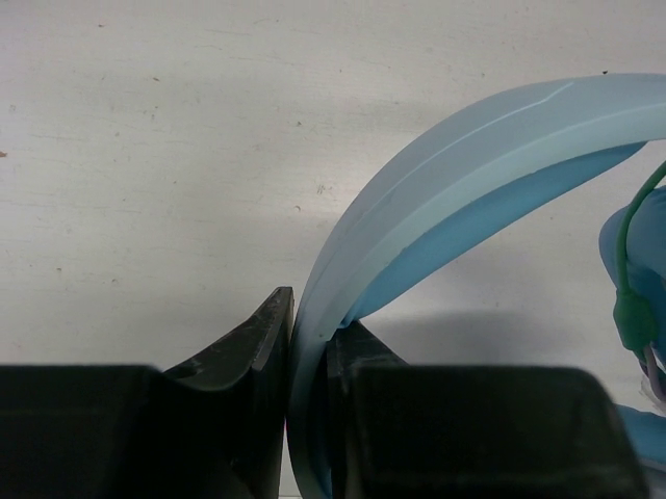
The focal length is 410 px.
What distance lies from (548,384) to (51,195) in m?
0.29

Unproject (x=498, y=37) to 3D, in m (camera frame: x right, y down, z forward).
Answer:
(0.121, -0.151, 0.282)

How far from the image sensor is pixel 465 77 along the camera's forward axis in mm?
280

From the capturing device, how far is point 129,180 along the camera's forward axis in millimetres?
259

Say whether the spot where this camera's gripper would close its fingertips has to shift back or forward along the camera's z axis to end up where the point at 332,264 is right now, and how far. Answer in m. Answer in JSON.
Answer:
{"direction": "back", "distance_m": 0.051}

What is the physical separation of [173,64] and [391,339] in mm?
230

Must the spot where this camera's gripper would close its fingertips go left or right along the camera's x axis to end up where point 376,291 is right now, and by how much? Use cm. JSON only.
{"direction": "right", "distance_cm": 1.9}

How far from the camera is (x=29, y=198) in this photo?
0.25m

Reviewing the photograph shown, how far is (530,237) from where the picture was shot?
284 mm

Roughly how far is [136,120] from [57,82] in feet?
0.17

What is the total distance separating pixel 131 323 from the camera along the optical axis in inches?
10.17

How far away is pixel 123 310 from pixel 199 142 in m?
0.12

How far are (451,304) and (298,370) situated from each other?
19.9 cm

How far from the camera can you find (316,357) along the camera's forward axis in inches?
3.93

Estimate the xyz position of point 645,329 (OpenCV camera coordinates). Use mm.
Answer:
(117, 28, 148)

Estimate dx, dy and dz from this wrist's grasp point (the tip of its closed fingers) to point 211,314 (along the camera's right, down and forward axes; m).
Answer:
(-0.068, 0.023, 0.114)

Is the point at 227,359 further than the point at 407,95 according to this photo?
No

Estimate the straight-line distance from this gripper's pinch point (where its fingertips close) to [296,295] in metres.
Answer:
0.12

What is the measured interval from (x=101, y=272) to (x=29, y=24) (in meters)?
0.16

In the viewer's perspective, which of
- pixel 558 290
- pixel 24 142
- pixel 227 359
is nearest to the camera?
pixel 227 359

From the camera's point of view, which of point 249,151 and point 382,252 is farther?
point 249,151

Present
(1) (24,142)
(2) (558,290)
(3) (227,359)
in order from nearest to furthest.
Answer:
(3) (227,359) < (1) (24,142) < (2) (558,290)

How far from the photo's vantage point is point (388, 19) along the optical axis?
275 mm

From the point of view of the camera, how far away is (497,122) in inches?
3.58

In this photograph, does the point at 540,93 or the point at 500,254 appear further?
the point at 500,254

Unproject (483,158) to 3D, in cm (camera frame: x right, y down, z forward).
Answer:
(3.2, -1.9, 8.3)

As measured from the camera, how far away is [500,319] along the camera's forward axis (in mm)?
281
